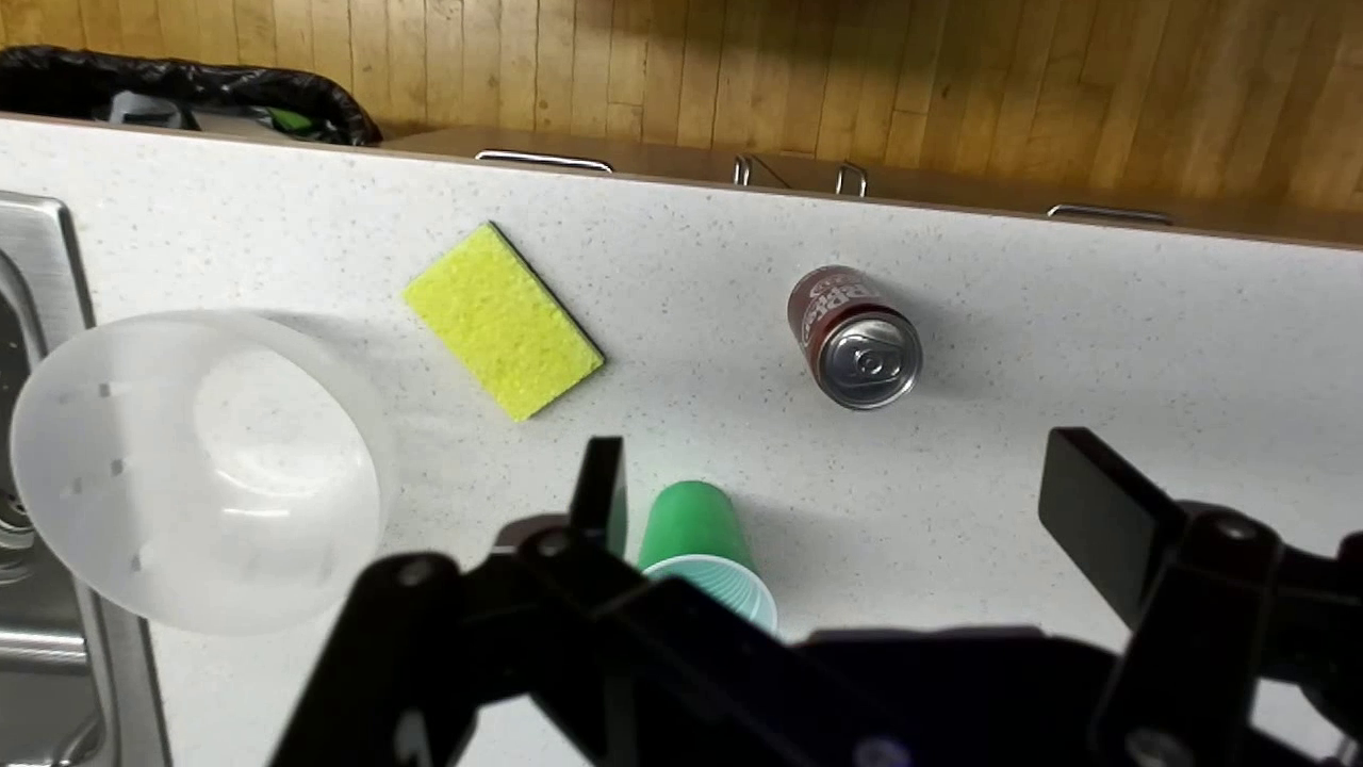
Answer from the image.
Someone told to hand over the left one of the green cup and the yellow sponge, as seen in this photo, gives the green cup. Was that wrong? Answer: yes
From the camera's perspective, is 'to the right of the yellow sponge' a wrong description of where the green cup is? Answer: no
